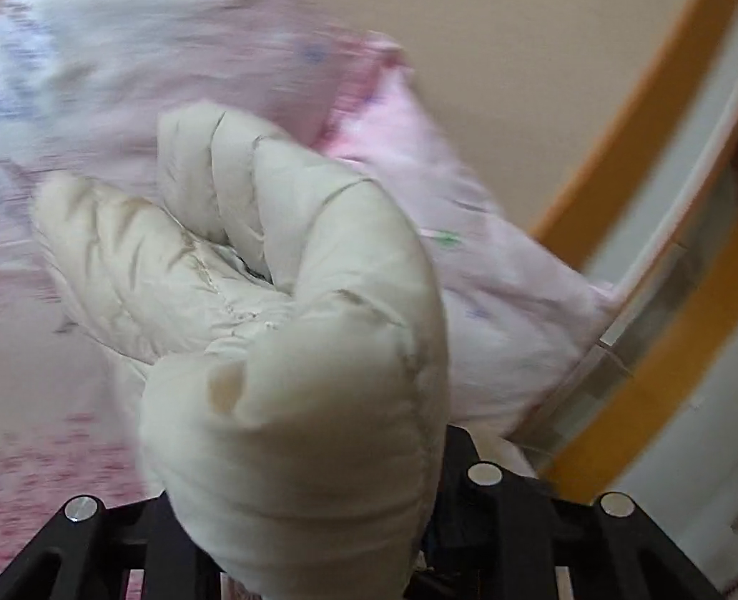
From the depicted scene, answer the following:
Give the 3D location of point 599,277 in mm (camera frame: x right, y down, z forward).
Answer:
(476, -42, 818)

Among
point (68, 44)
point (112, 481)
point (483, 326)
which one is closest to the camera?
point (112, 481)

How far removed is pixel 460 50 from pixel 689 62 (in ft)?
1.96

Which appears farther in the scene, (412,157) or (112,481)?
(412,157)

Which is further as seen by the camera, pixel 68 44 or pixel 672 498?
pixel 672 498

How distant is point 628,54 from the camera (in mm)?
598

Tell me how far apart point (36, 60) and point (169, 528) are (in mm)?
426

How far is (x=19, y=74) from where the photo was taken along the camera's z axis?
26.5 cm

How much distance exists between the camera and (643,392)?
1557 millimetres

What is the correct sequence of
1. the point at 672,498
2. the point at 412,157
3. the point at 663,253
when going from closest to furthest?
the point at 412,157 → the point at 663,253 → the point at 672,498

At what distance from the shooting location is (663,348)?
5.097ft

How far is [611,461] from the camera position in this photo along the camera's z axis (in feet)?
5.08

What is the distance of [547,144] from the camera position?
2.077ft

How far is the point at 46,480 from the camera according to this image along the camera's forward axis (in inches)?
7.13

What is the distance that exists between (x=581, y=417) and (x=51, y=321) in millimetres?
1871

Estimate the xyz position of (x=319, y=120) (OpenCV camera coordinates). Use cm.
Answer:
(-5.3, -19.6, 45.2)

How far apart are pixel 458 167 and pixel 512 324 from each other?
0.685 feet

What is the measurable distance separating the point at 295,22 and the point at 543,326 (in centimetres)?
47.8

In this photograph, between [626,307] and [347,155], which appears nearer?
[347,155]

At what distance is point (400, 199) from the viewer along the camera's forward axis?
45.2 centimetres

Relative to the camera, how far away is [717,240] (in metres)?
1.45

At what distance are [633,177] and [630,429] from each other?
126.1cm

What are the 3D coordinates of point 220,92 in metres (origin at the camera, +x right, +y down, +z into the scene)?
(-0.140, -0.197, 0.369)
